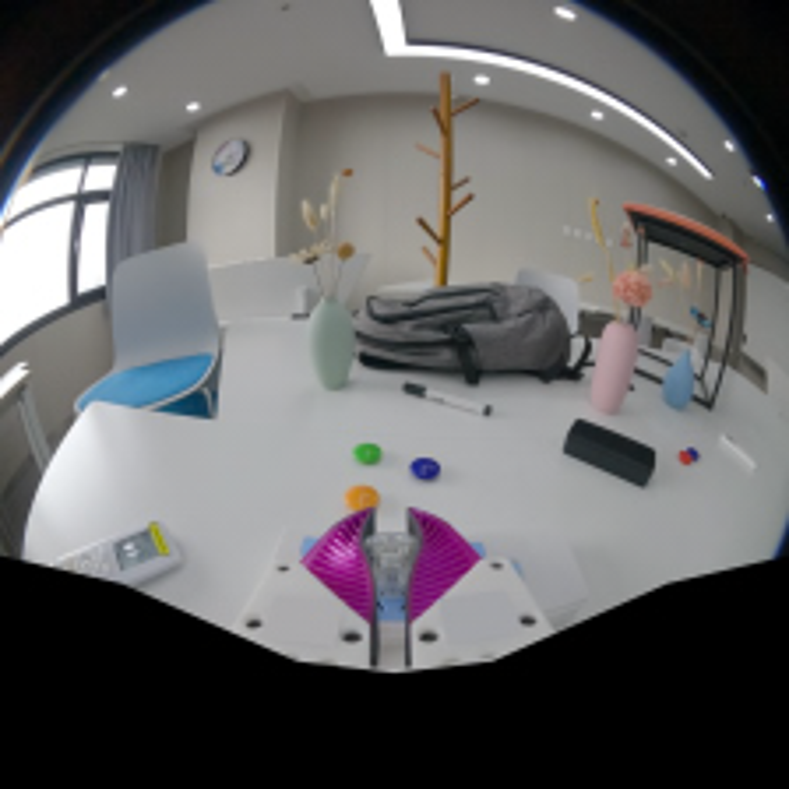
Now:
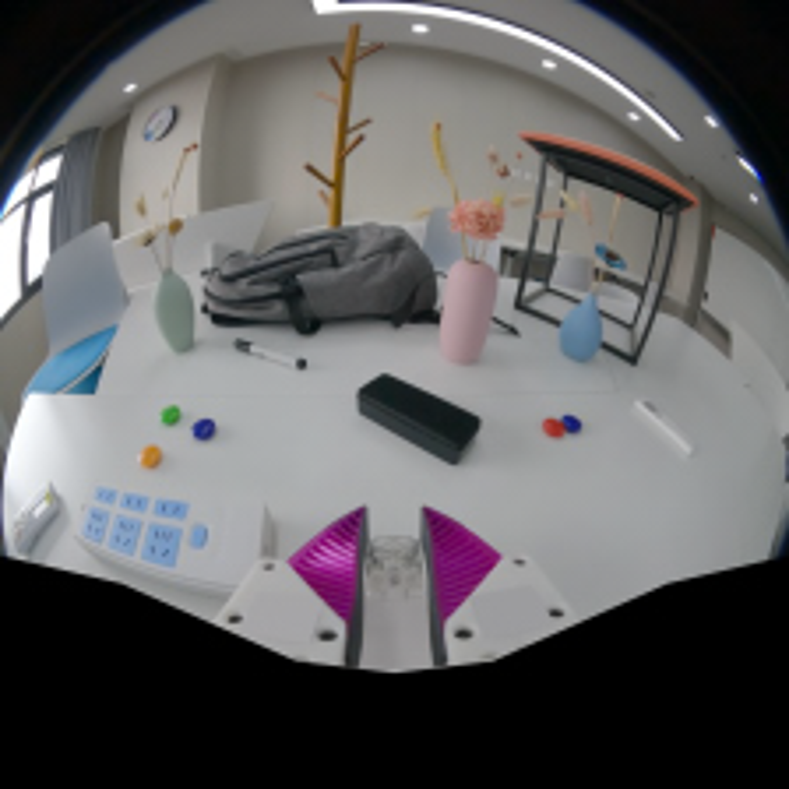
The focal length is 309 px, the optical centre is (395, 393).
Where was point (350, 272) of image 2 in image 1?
[513, 327]
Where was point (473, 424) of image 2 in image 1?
[651, 455]
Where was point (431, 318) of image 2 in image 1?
[568, 375]
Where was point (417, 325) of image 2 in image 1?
[560, 381]
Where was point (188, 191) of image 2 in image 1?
[264, 234]
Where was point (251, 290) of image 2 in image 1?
[417, 334]
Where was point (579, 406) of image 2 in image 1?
[693, 441]
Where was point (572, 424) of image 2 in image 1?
[693, 454]
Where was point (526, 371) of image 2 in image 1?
[651, 419]
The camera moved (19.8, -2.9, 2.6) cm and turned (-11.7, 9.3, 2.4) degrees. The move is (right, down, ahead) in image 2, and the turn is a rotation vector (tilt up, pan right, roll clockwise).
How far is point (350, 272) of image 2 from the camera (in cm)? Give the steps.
Match in image 1: (513, 327)
Lens distortion: too large to triangulate
Depth ≈ 49.2 cm
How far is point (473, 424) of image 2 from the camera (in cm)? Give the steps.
Match in image 1: (651, 455)
Lens distortion: too large to triangulate
Depth ≈ 30.9 cm
